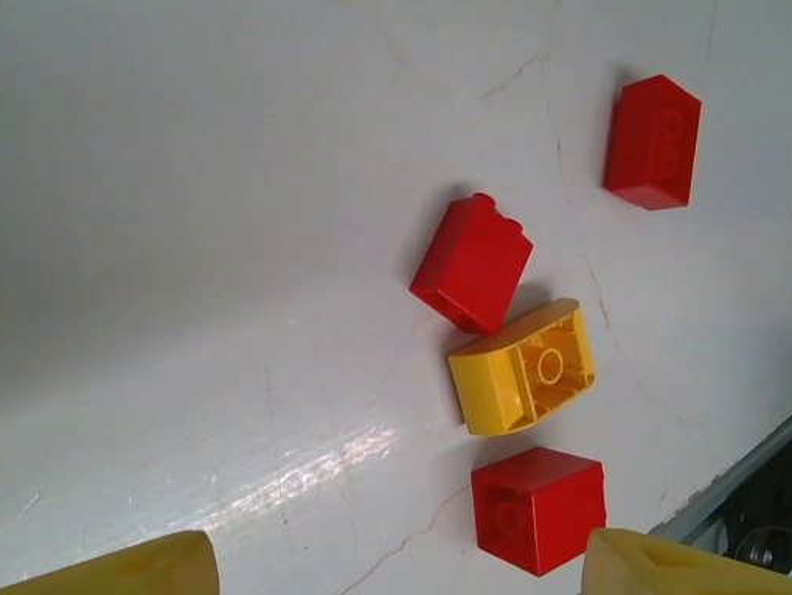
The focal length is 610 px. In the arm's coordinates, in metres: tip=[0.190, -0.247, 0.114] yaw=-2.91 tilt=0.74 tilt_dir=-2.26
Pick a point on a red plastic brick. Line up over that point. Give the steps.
Red plastic brick: pixel (538, 499)
Going straight down, the gripper lands at: (196, 452)
Error right in the image: about 0.107 m
Error up in the image: about -0.026 m
Image right, in the arm's axes = (cos(yaw), sin(yaw)) = (cos(-2.91), sin(-2.91)) = (-0.973, -0.230)
Image up, in the arm's axes = (-sin(yaw), cos(yaw)) = (0.230, -0.973)
Move = error right * image right + error up * image up = 0.107 * (-0.973, -0.230) + (-0.026) * (0.230, -0.973) = (-0.110, 0.001) m
New position = tip + move = (0.190, -0.247) + (-0.110, 0.001) = (0.080, -0.246) m
Distance to move = sqrt((-0.110)^2 + 0.001^2) = 0.110 m
Lined up to begin with (within 0.02 m)? 0.110 >= 0.02, so no
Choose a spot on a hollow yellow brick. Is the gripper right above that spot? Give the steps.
Hollow yellow brick: pixel (517, 375)
Going straight down, the gripper lands at: (196, 452)
Error right in the image: about 0.107 m
Error up in the image: about 0.016 m
Image right, in the arm's axes = (cos(yaw), sin(yaw)) = (cos(-2.91), sin(-2.91)) = (-0.973, -0.230)
Image up, in the arm's axes = (-sin(yaw), cos(yaw)) = (0.230, -0.973)
Move = error right * image right + error up * image up = 0.107 * (-0.973, -0.230) + 0.016 * (0.230, -0.973) = (-0.100, -0.040) m
New position = tip + move = (0.190, -0.247) + (-0.100, -0.040) = (0.090, -0.287) m
Distance to move = sqrt((-0.100)^2 + (-0.040)^2) = 0.108 m
Lined up (within 0.02 m)? 0.108 >= 0.02, so no
